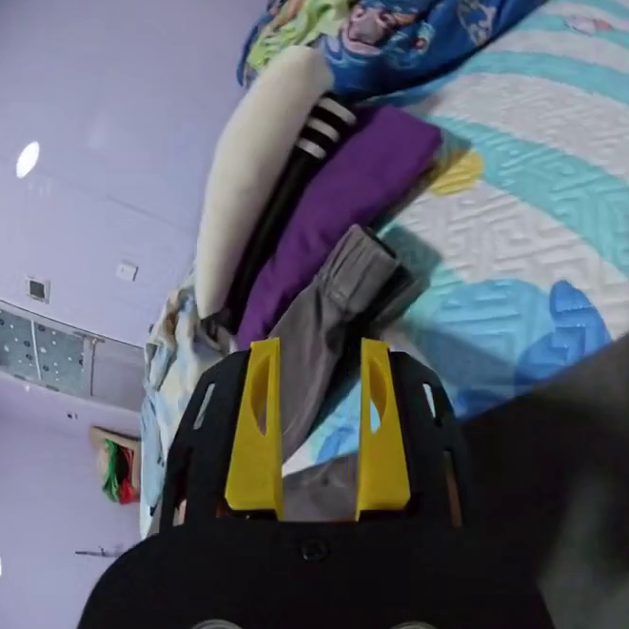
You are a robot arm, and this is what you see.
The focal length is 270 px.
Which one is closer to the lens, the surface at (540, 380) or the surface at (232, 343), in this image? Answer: That's the surface at (540, 380).
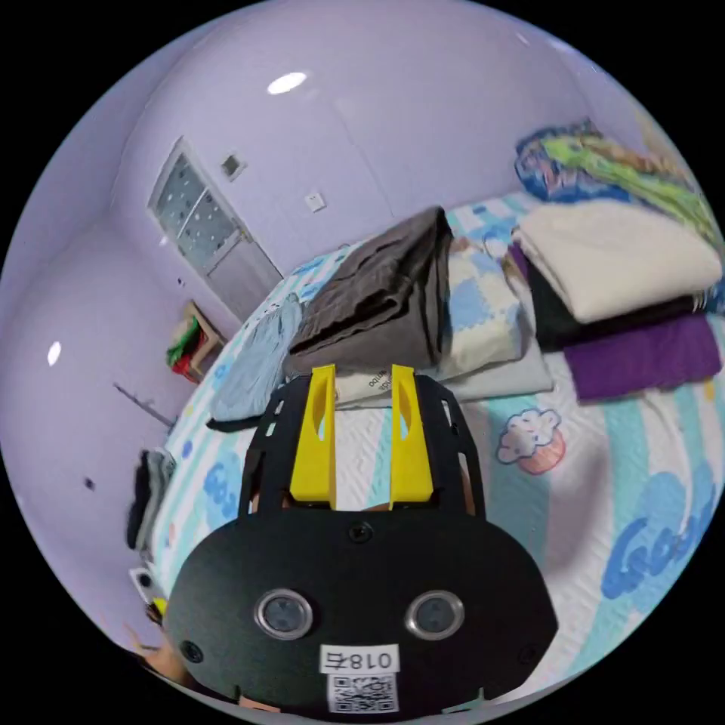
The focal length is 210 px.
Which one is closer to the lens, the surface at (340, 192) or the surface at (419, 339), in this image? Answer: That's the surface at (419, 339).
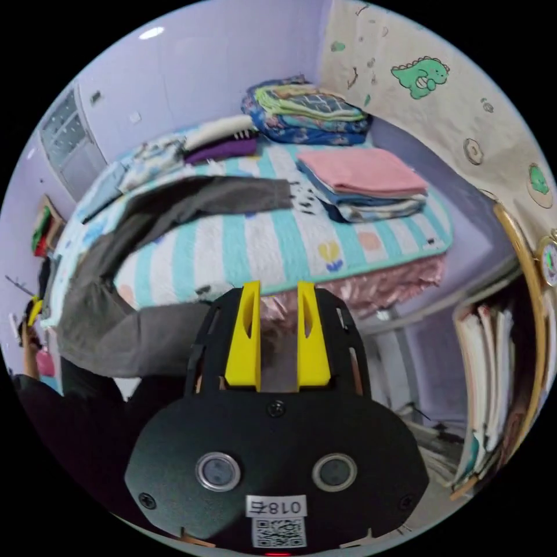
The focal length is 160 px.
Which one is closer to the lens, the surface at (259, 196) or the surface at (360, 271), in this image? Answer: That's the surface at (360, 271).
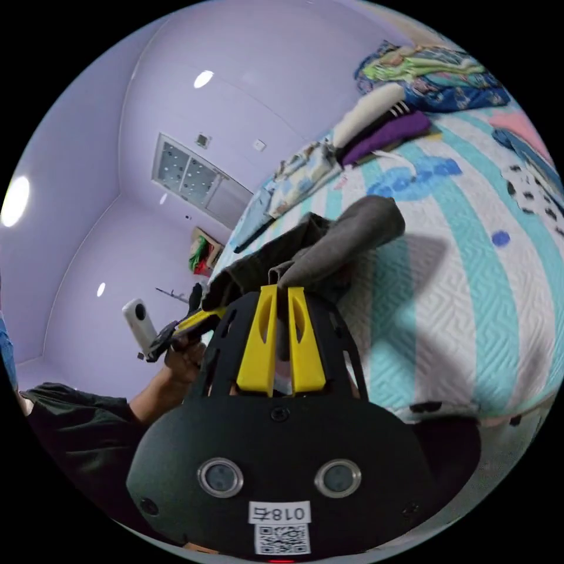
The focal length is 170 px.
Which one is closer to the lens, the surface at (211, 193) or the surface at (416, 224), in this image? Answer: That's the surface at (416, 224).
